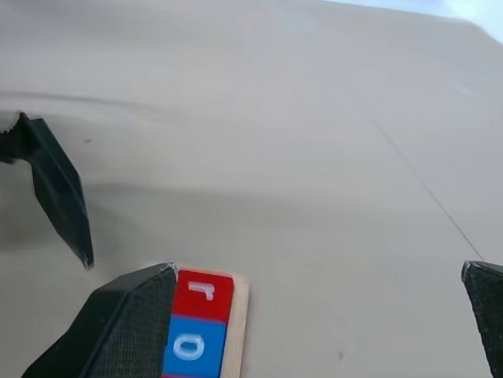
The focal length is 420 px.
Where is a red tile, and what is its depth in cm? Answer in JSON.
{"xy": [204, 295], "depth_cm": 21.8}
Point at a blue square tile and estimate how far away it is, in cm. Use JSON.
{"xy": [194, 348], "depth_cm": 19.5}
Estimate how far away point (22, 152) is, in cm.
19.7
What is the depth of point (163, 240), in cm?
25.1
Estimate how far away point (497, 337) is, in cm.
8.7
